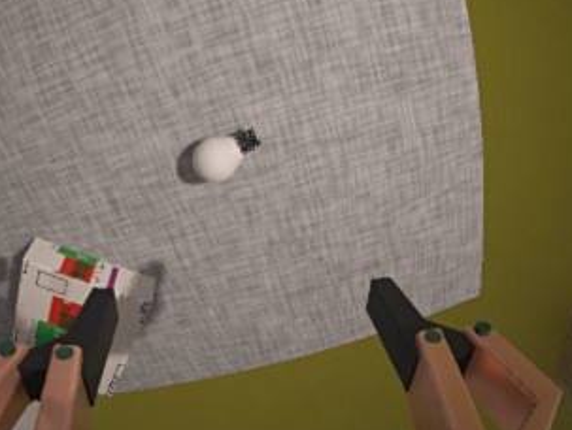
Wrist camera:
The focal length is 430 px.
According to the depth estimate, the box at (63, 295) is 23.7 cm from the camera.
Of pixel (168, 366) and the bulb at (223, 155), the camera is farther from pixel (168, 366).
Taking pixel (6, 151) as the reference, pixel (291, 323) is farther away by 10.0 cm.
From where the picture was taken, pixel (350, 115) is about 23.5 cm away.
